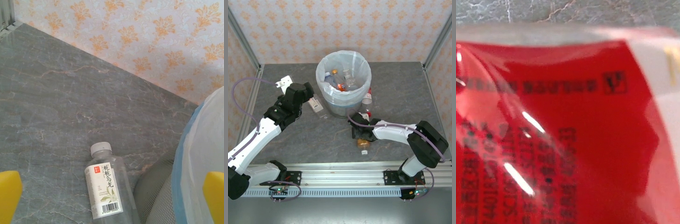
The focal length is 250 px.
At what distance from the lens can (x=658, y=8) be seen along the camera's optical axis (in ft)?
0.341

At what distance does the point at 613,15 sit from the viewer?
10.2 cm

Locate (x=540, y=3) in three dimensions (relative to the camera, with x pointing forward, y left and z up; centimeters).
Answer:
(9.9, 1.1, 4.2)

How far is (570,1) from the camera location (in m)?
0.100

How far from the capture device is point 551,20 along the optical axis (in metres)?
0.099

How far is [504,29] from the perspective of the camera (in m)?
0.095

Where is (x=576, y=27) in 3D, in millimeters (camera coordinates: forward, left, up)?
(100, -3, 33)

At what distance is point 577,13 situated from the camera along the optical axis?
0.100 metres

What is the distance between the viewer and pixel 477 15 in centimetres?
9.5

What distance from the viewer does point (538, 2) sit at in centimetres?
9.9

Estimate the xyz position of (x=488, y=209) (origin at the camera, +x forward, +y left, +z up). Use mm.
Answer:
(54, 18, -22)

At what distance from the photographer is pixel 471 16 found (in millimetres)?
95
